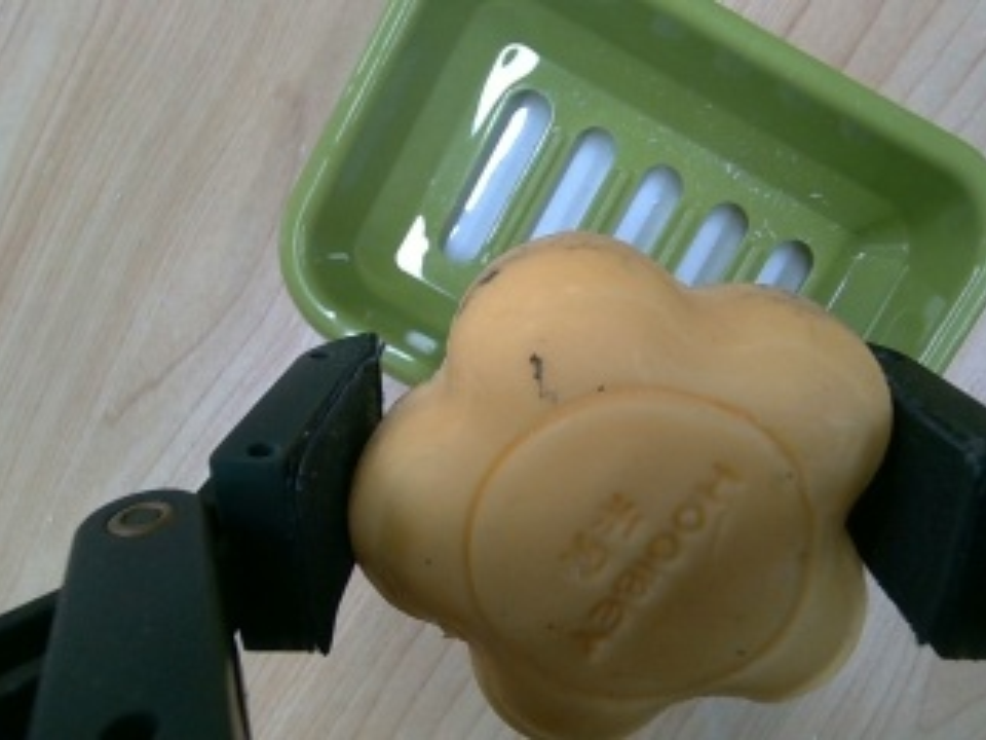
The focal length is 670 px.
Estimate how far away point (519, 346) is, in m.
0.060
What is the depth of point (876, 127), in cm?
12.3
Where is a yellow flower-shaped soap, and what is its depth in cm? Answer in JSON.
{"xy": [614, 473], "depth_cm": 6.0}
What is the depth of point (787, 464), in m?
0.062
